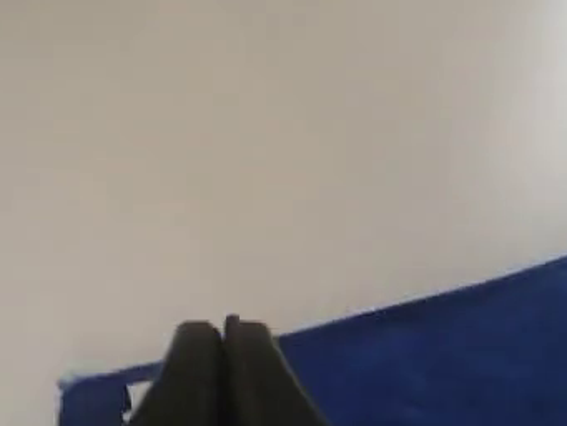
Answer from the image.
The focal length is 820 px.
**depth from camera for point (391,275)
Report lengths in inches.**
13.6 inches.

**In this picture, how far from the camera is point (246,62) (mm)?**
417 millimetres.

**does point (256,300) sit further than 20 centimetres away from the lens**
Yep.

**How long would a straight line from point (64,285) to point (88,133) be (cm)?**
8.4 centimetres.

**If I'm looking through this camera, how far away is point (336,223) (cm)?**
35.9 centimetres.

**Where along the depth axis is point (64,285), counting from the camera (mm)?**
349 millimetres.

